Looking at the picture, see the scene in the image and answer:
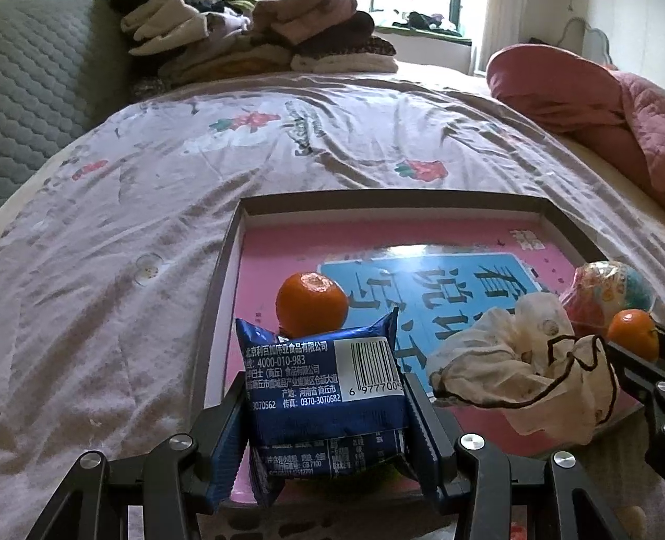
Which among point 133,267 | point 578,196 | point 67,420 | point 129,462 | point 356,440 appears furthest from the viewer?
point 578,196

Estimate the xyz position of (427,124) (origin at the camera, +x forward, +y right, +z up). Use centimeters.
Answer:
(48.5, 15.7, 24.6)

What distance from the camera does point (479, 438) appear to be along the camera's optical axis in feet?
0.24

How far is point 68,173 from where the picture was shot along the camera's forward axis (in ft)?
1.25

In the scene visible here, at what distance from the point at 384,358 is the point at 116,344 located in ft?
0.57

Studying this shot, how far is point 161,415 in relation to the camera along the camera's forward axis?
143 millimetres

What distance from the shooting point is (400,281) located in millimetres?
221

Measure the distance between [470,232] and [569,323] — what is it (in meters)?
0.16

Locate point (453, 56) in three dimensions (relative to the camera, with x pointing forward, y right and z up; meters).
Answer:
(2.274, 1.069, 1.937)

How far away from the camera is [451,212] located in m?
0.28

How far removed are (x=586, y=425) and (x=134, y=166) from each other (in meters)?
0.52

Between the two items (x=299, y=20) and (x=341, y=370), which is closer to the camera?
(x=341, y=370)

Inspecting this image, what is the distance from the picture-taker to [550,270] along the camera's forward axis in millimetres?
233

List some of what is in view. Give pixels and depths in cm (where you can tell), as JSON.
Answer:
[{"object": "blue snack packet", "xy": [325, 393], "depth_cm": 9.5}, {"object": "wrapped colourful ball", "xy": [607, 291], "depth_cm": 15.4}, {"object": "white drawstring pouch", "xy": [518, 367], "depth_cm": 11.1}, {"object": "pink quilt", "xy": [649, 137]}, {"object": "loose tangerine", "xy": [312, 304], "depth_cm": 16.8}, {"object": "shallow brown box", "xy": [388, 202], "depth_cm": 27.2}]

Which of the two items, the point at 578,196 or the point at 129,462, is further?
the point at 578,196

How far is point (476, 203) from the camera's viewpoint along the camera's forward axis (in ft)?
0.91

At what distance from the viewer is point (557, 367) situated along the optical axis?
0.357 feet

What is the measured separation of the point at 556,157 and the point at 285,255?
1.698ft
